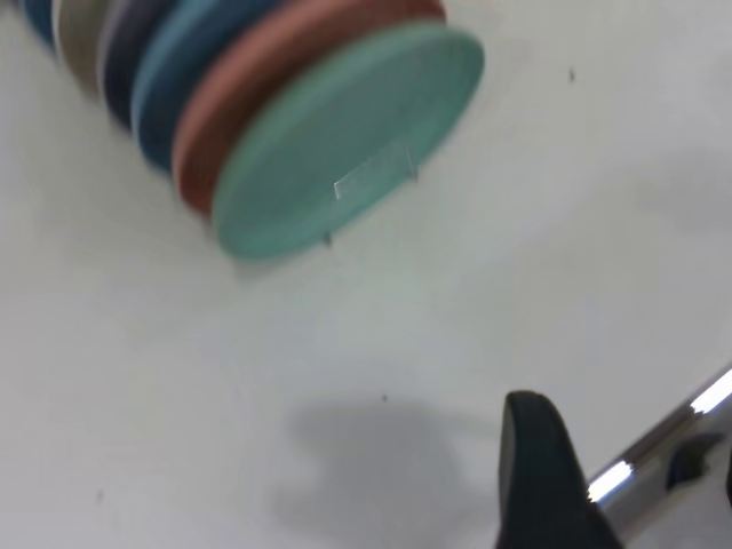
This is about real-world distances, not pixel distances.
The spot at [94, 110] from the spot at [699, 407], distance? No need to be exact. around 499mm
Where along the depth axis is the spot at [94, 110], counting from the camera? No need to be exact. around 538mm
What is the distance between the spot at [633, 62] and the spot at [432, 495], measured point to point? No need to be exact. around 358mm
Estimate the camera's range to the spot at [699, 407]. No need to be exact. around 508mm
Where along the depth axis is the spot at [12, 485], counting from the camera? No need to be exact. around 505mm
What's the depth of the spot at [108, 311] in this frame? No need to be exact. around 519mm
